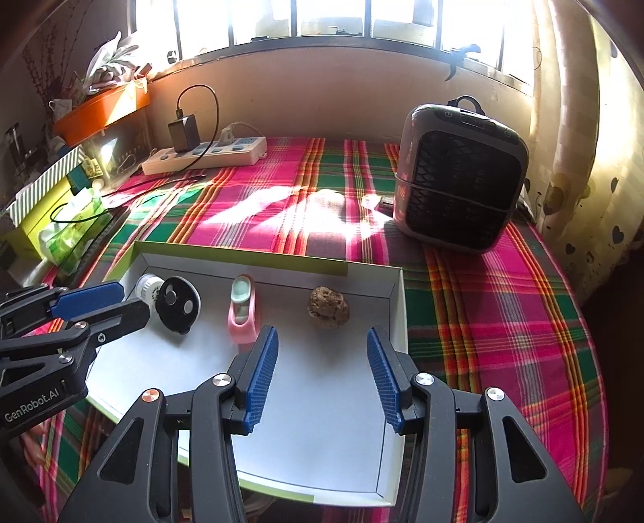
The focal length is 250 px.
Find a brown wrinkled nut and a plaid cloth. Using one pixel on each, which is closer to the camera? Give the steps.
Brown wrinkled nut: at (327, 307), depth ≈ 15.3 cm
Plaid cloth: at (497, 318), depth ≈ 17.5 cm
Comparison: 15.3 < 17.5
Closer to the camera: brown wrinkled nut
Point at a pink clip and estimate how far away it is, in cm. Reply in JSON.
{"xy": [244, 318], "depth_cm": 15.6}
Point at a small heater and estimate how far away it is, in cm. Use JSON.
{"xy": [461, 164], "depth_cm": 16.1}
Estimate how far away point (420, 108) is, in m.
0.162
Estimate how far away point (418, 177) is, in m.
0.186
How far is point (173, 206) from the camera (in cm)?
29.0
